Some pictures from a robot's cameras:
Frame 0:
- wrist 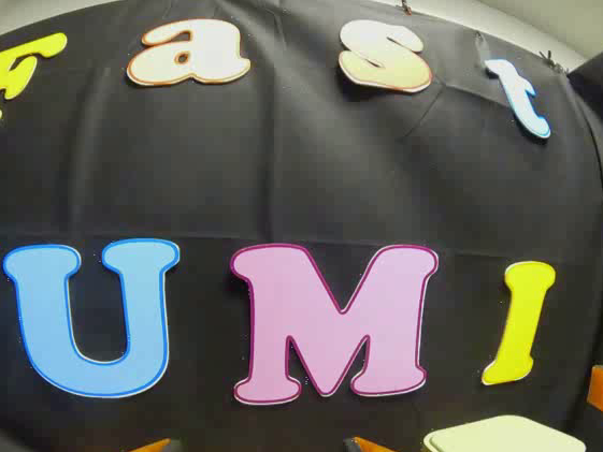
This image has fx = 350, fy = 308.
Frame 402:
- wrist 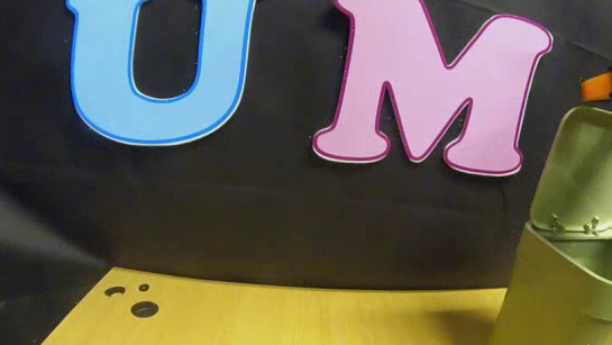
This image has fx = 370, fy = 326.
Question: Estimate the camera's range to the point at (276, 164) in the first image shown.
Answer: Around 573 mm.

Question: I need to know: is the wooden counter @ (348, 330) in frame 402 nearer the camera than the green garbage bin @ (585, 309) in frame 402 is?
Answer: No

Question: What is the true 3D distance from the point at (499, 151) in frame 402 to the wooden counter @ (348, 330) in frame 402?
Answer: About 426 mm apart.

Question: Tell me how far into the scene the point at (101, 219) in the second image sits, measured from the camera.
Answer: Maybe 573 mm.

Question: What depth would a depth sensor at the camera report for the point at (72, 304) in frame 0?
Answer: Close to 462 mm.

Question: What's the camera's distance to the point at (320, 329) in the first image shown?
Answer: I'd say 537 mm.

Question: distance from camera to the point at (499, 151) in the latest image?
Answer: Approximately 524 mm.

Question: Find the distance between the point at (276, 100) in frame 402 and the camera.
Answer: 498 mm.

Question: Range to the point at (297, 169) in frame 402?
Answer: It's about 541 mm away.

